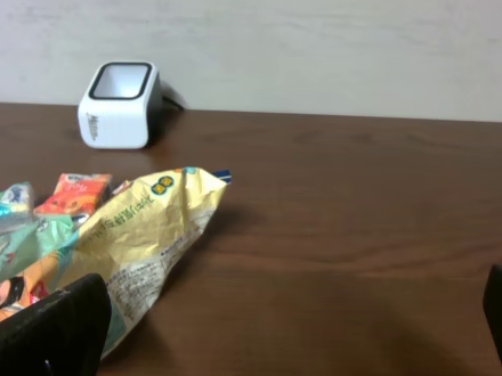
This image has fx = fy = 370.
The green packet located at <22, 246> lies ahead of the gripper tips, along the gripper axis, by 155 mm.
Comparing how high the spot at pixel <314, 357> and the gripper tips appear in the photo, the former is lower.
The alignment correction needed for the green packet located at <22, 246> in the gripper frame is 203 mm left and 98 mm down.
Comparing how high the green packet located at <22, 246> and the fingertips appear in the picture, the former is higher.
